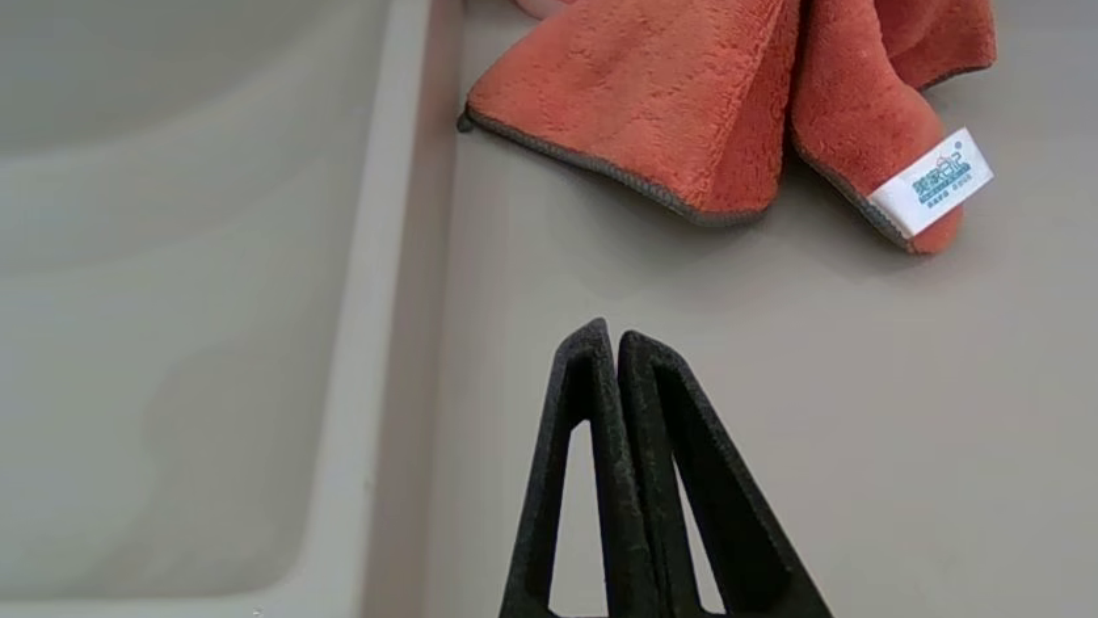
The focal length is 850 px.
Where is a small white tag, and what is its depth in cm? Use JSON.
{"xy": [933, 185], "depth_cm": 28.5}
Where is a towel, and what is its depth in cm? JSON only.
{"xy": [642, 91], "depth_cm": 28.6}
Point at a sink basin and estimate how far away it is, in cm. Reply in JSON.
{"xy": [76, 480], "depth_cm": 31.1}
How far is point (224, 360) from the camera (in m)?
0.336
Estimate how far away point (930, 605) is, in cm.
24.1
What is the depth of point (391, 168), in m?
0.262
